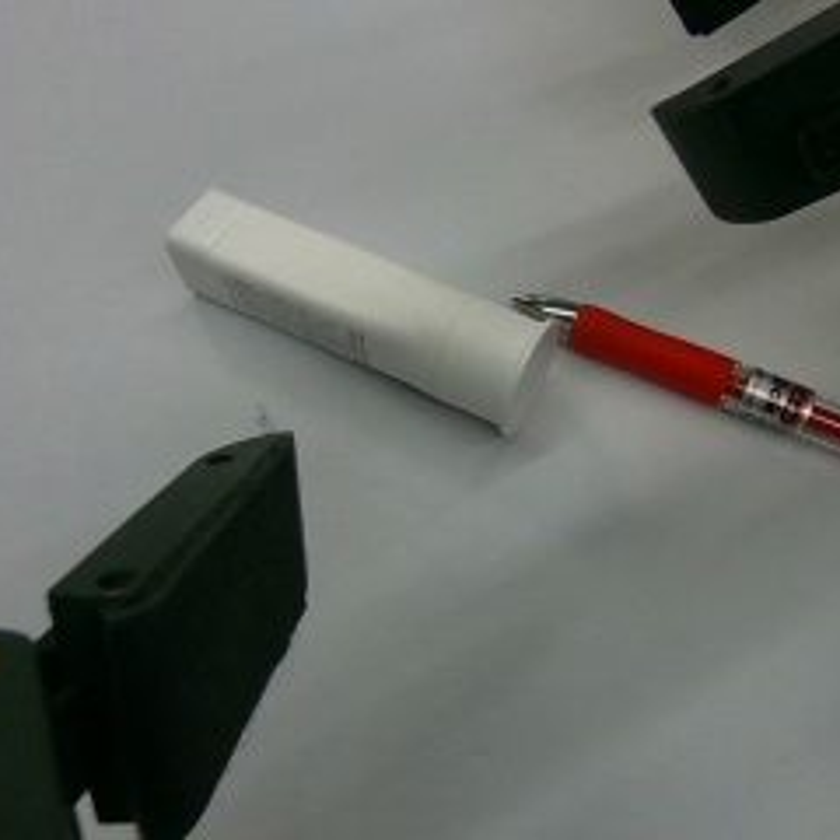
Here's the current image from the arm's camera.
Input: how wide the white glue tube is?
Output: Approx. 0.9 inches
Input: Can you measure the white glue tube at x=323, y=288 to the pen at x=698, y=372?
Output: Approx. 3.4 inches
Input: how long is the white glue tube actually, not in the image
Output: Approx. 3.6 inches
